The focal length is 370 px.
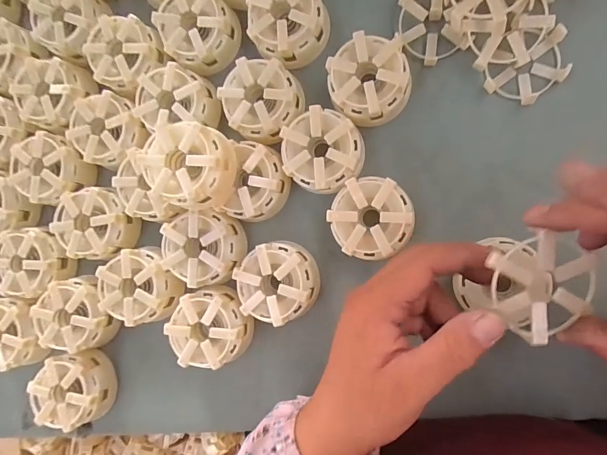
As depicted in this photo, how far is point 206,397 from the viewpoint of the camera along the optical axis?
0.345 metres

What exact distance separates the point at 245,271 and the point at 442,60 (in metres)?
0.234

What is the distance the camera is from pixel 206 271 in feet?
1.058

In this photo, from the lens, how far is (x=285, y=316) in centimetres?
29.7

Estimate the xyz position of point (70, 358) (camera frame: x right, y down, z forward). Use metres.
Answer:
(-0.206, 0.117, 0.356)

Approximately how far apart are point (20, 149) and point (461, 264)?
389 millimetres

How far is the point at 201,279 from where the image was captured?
315 mm

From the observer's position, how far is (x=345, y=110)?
293mm

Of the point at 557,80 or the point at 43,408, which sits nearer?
the point at 557,80

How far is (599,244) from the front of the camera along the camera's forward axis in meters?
0.179

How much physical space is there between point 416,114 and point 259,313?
208mm

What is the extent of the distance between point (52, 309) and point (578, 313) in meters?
0.403

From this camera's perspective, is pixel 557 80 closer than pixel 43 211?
Yes

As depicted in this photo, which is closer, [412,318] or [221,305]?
[412,318]

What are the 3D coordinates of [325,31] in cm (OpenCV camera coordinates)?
(2.0, -16.5, 31.1)

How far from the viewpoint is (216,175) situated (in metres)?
0.290

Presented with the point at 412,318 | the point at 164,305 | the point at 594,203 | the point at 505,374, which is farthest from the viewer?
the point at 164,305

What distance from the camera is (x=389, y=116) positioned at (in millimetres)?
293

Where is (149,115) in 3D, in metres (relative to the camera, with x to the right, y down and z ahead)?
(-0.133, -0.098, 0.340)

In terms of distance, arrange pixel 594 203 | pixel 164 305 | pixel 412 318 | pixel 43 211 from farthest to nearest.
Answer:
pixel 43 211
pixel 164 305
pixel 412 318
pixel 594 203

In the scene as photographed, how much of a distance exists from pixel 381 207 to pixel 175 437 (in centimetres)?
67.3

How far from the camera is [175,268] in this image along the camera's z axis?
13.04 inches

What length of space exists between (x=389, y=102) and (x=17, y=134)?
1.109 ft
